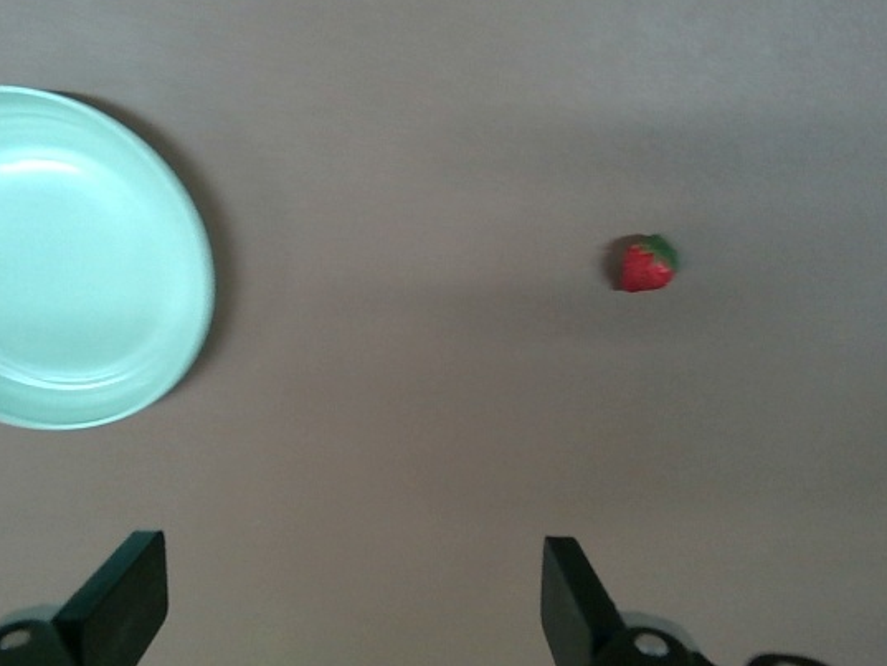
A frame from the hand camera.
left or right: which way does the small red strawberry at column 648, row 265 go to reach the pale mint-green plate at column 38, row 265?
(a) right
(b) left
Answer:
b
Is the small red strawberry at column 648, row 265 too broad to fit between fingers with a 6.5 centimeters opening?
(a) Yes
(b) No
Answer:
b
